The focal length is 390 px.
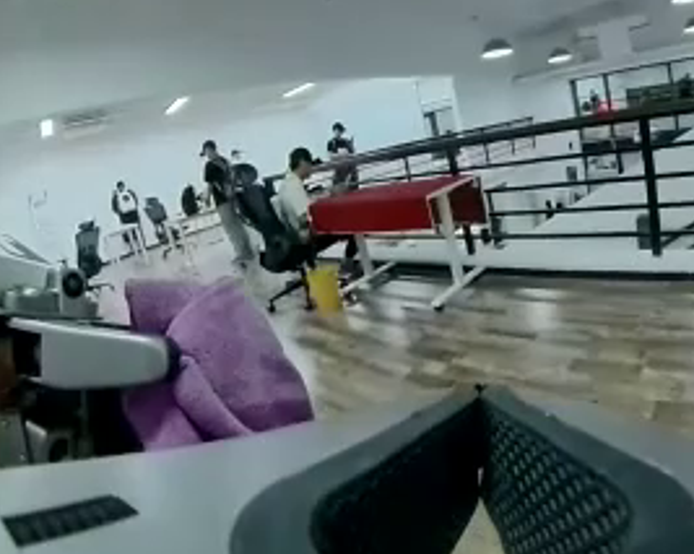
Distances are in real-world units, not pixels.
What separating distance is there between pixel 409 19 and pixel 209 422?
578.6 centimetres

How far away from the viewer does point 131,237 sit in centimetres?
682.1

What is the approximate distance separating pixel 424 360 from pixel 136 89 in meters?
4.021

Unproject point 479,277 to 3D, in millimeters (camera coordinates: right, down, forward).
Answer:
(947, 20, 2764)

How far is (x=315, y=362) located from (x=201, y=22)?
3.874 meters

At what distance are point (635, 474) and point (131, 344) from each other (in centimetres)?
21.5

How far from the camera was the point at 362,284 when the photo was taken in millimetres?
3347

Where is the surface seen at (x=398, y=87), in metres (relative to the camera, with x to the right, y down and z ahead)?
(0.635, -2.701, 5.210)

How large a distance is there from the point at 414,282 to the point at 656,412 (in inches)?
82.20

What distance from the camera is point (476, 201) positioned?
2.553 meters

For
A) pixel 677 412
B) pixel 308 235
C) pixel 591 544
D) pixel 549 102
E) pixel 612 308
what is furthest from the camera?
pixel 549 102

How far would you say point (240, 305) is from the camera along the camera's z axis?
23.9 cm

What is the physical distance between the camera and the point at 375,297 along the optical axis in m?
3.020

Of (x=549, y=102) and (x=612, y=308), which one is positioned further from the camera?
(x=549, y=102)

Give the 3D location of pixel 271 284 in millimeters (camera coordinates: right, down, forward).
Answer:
(-728, 81, 3989)

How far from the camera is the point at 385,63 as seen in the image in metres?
4.851

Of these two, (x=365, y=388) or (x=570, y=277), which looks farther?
(x=570, y=277)

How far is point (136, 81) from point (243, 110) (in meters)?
2.062

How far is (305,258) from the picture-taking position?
10.677ft

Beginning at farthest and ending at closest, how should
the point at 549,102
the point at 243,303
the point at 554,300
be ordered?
the point at 549,102
the point at 554,300
the point at 243,303

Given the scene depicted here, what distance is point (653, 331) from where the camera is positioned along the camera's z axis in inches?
57.22

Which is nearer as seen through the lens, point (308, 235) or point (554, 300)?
point (554, 300)

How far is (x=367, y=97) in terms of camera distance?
5348 millimetres
